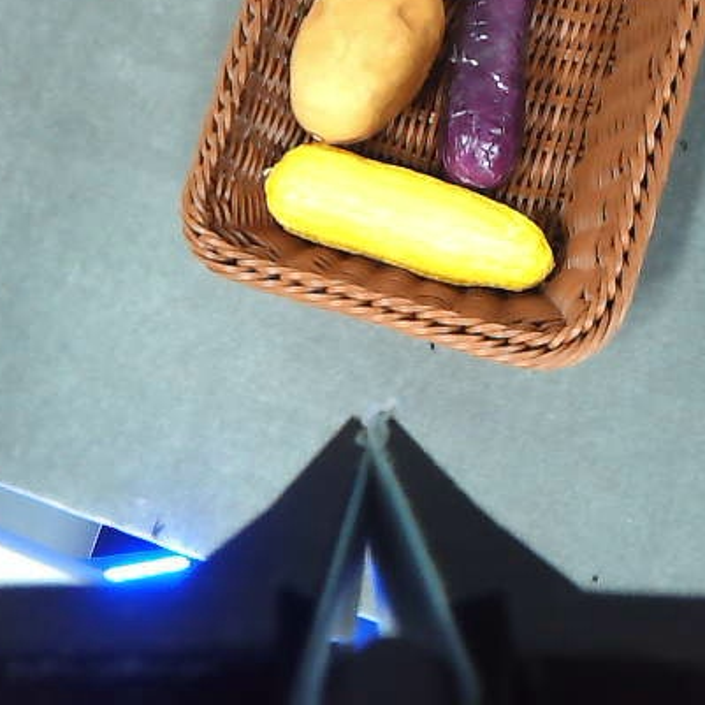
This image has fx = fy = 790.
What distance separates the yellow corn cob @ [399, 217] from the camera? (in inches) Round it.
13
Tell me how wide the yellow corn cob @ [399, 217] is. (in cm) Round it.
4
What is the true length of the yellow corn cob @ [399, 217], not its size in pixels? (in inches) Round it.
5
